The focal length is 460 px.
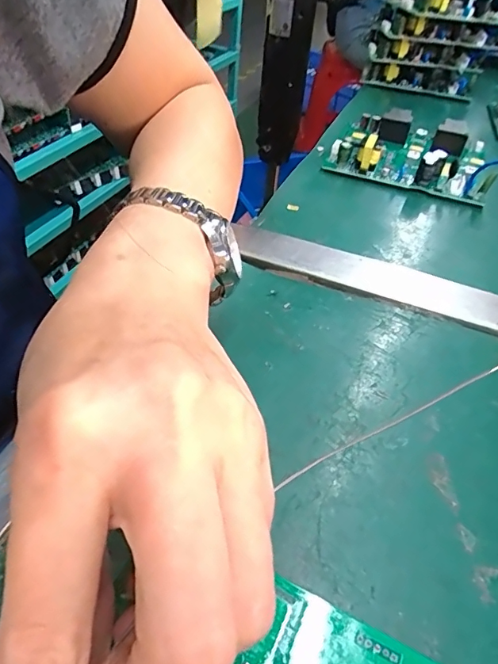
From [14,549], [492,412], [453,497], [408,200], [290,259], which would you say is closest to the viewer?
[14,549]

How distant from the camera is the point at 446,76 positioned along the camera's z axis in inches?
21.75

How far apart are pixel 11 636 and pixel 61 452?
36 mm

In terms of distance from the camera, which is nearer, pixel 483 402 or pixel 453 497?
pixel 453 497

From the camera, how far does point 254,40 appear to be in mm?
1193

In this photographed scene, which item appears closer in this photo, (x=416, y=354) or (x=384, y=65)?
(x=416, y=354)

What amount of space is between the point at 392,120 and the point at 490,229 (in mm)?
157

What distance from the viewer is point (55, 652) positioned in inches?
3.56

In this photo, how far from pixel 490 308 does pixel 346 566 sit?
0.581ft

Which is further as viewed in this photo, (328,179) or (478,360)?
(328,179)

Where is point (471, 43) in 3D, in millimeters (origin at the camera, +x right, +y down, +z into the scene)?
(254, -330, 525)

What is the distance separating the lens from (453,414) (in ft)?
0.739

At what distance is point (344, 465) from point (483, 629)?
2.85 inches

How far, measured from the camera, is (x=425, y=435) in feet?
0.711

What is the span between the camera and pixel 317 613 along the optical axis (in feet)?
0.468

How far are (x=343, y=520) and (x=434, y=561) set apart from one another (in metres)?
0.036

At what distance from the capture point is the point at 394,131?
42.9 centimetres

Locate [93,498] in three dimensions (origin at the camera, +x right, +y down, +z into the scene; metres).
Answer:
(-0.031, 0.033, 0.094)

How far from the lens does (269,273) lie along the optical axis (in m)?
0.291

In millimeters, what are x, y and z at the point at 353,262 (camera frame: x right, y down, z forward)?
(67, -45, 298)

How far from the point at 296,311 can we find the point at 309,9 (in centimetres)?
60.8

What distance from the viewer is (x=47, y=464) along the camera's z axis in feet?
0.304

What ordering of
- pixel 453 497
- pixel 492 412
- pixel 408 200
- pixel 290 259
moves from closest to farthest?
pixel 453 497, pixel 492 412, pixel 290 259, pixel 408 200
